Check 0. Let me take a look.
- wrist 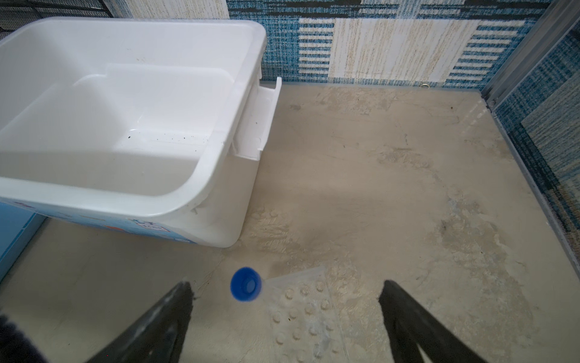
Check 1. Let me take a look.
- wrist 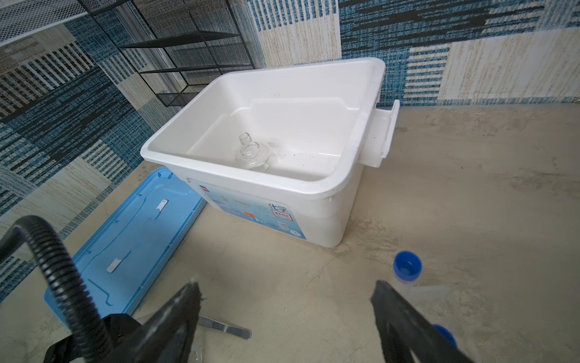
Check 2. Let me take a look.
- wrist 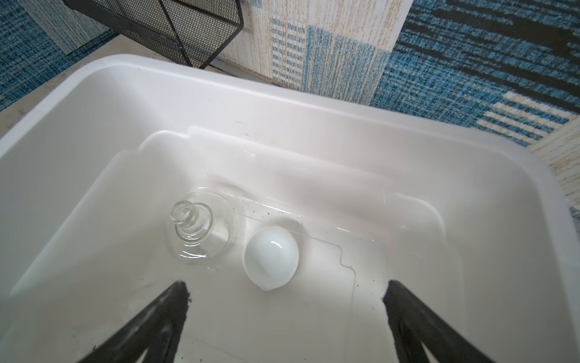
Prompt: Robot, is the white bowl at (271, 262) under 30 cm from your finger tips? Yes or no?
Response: Yes

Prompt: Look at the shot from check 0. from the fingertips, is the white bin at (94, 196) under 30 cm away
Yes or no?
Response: Yes

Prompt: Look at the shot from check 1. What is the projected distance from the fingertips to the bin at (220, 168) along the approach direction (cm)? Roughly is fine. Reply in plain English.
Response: 15 cm more.

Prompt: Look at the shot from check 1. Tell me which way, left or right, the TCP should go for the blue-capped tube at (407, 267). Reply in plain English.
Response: Hmm, right.

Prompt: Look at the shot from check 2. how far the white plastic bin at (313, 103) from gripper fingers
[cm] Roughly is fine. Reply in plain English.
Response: Around 11 cm, I'd say.

